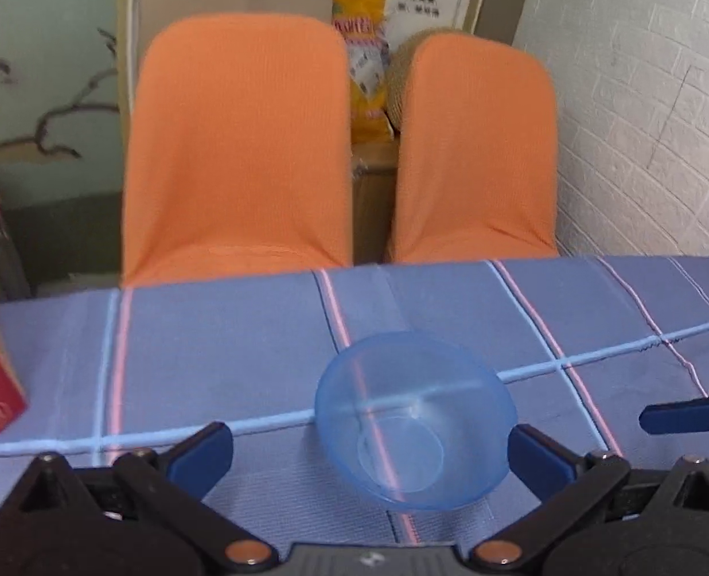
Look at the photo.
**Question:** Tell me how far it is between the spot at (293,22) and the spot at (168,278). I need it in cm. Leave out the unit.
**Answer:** 45.3

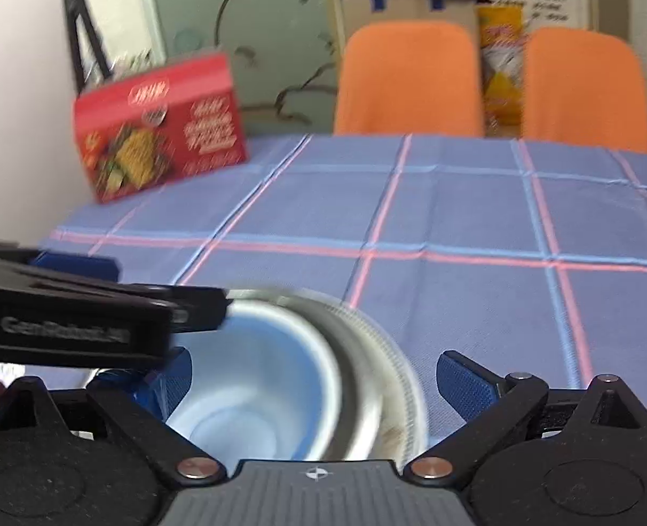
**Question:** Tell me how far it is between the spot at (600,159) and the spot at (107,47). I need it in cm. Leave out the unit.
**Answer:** 209.8

